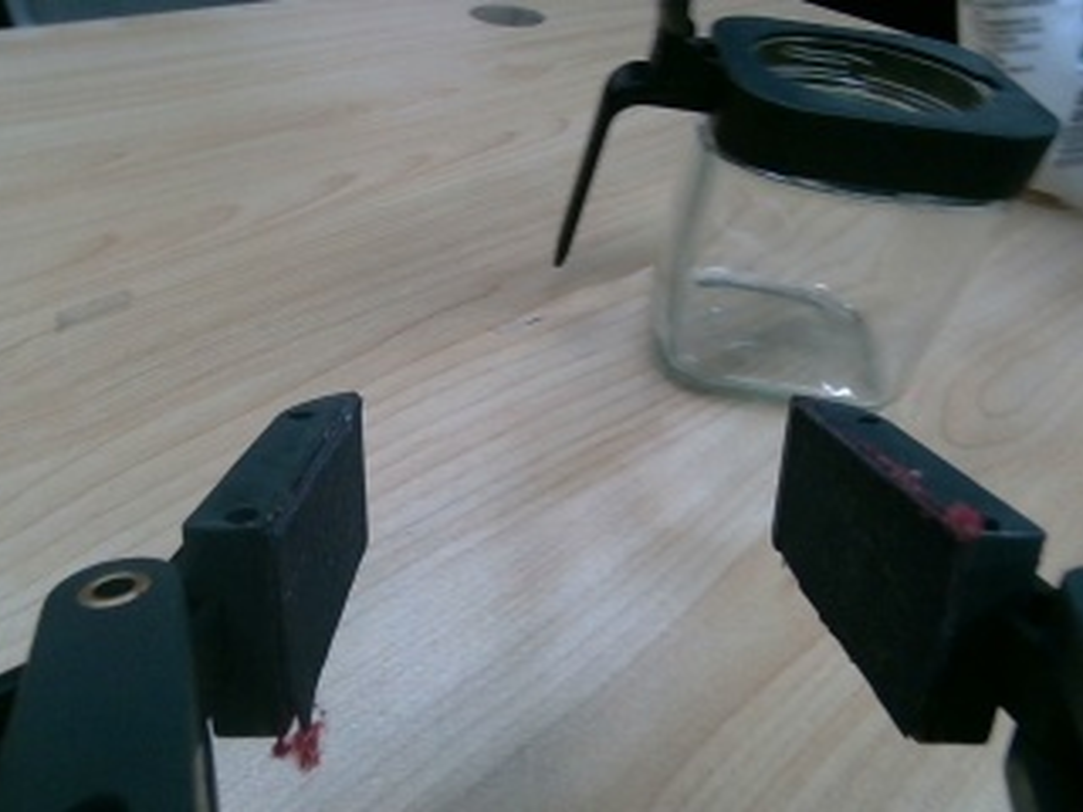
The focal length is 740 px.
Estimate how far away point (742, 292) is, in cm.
18.6
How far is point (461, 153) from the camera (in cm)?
31.4
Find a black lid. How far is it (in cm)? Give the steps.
Location: (868, 109)
Edges: (721, 92), (1054, 134)
Apparent size = √((1054 − 721)² + (134 − 92)²) = 336 px
Actual size ≈ 6.9 cm
Distance from the camera = focal length × actual size / apparent size = 740 × 6.9 / 336 = 15.2 cm
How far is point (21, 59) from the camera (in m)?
0.353
